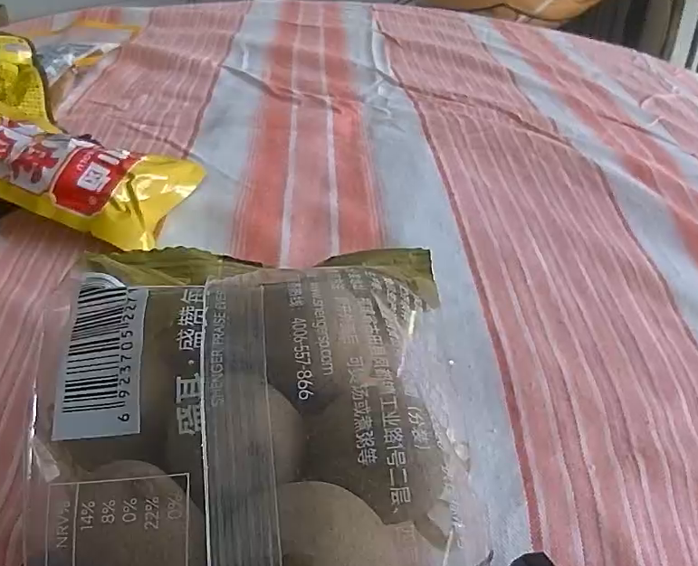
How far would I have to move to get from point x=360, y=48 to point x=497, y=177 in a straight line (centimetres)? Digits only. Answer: 16.7
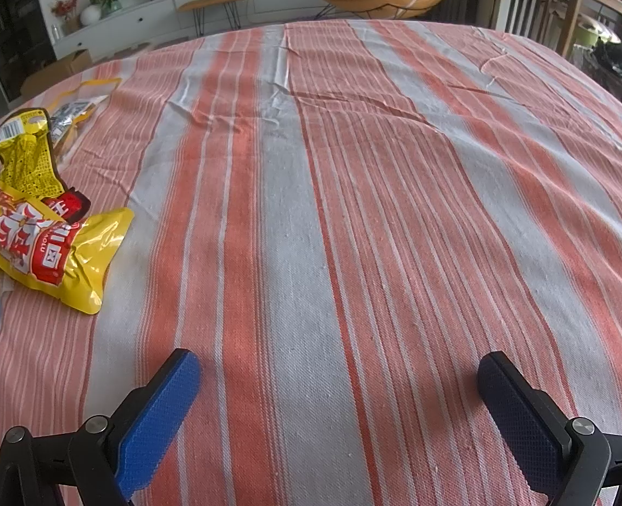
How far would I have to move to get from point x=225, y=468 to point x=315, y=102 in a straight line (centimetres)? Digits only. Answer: 20.3
